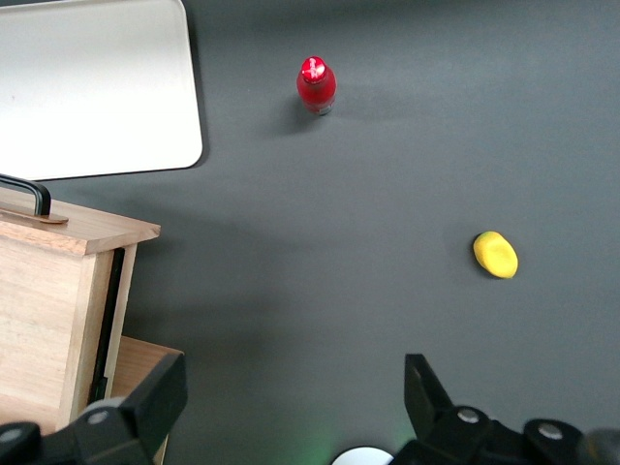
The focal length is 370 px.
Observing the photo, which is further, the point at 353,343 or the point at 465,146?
the point at 353,343

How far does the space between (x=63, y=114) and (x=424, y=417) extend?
28.71 inches

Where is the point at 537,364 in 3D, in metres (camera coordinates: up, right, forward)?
(-0.236, 0.398, 0.662)

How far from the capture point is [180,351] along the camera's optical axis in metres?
0.684

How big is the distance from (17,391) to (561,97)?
2.894 feet

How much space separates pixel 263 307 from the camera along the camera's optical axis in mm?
664

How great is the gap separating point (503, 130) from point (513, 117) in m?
0.025

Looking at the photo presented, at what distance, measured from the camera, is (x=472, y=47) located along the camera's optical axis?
58.0 cm

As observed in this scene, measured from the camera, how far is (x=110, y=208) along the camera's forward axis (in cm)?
64.4

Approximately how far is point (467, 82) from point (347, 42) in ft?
0.660

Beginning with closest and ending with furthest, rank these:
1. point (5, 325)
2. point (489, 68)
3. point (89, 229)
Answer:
point (89, 229) < point (5, 325) < point (489, 68)

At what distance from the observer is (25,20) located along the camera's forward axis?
0.597 m

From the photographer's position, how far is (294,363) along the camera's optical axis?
679 mm

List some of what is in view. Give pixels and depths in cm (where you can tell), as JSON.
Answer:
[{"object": "yellow fruit", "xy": [495, 254], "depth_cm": 59.3}, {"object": "handle", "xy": [24, 192]}, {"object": "beige tray", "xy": [92, 87], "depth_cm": 61.1}, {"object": "red bottle", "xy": [317, 85], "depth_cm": 43.7}]

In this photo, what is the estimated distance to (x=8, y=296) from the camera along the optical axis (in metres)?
0.455

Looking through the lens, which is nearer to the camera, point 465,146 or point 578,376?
point 465,146

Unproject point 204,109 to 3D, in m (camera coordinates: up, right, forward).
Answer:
(0.202, -0.180, 0.611)

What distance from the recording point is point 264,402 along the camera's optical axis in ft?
2.279
